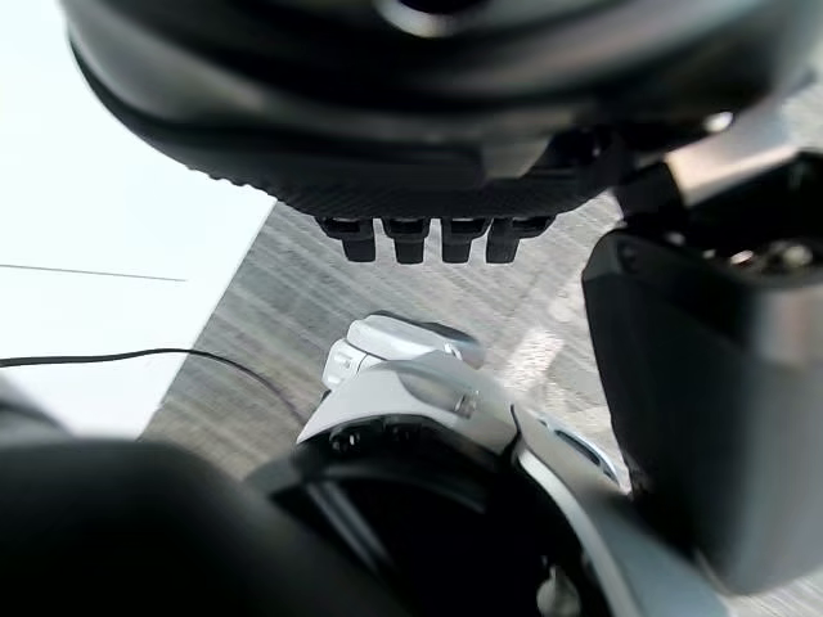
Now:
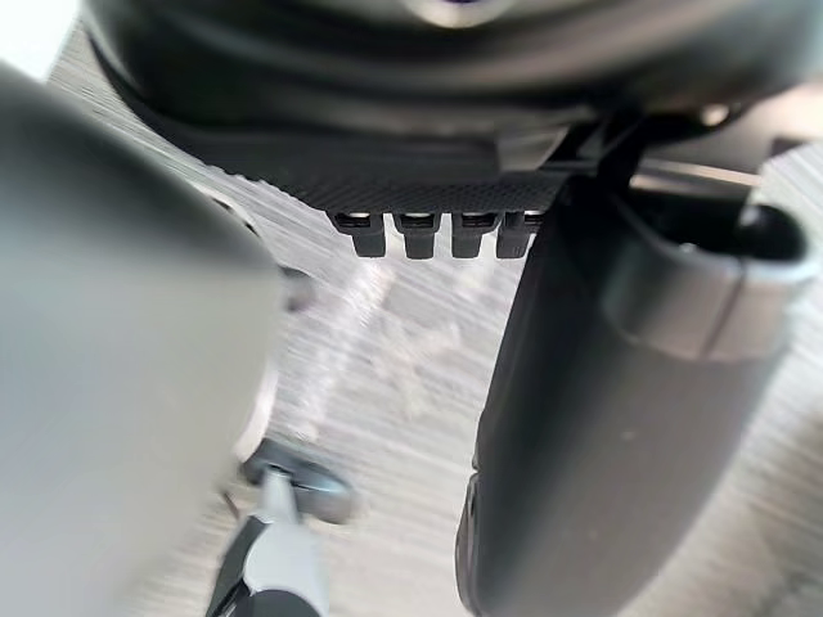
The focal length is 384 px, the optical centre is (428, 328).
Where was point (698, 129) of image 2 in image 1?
on the gripper
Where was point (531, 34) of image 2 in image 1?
on the gripper
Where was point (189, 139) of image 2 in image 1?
on the gripper
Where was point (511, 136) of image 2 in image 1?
on the gripper
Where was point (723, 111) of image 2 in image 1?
on the gripper
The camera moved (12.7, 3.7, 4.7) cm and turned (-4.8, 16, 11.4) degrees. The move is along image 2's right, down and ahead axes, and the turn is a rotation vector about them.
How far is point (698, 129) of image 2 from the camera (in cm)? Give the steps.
Match in image 1: it moves with the camera, so can't triangulate
Depth by eye ≈ 4.2 cm
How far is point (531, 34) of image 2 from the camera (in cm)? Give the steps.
Match in image 1: it moves with the camera, so can't triangulate
Depth by eye ≈ 3.7 cm
